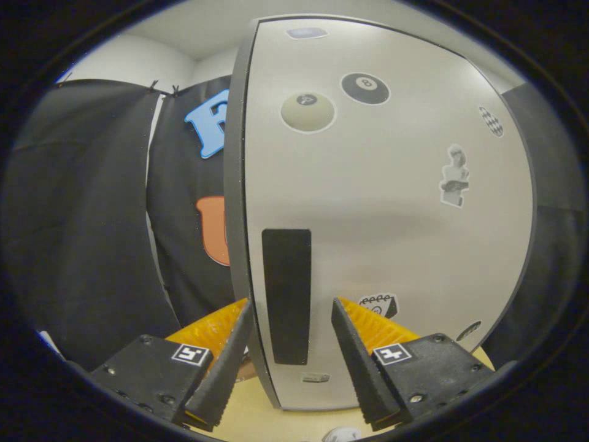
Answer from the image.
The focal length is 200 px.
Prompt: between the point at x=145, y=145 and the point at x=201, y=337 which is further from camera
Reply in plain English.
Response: Of the point at x=145, y=145 and the point at x=201, y=337, the one farther from the camera is the point at x=145, y=145.

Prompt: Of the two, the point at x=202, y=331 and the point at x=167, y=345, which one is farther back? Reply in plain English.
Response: In this photo, of the point at x=202, y=331 and the point at x=167, y=345, the more distant one is the point at x=202, y=331.

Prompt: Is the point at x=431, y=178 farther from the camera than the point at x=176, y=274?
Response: Nope.

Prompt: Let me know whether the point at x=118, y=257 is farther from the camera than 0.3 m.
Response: Yep.

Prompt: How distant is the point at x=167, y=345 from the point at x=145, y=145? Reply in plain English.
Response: Between the point at x=145, y=145 and the point at x=167, y=345, the distance is 1.236 m.

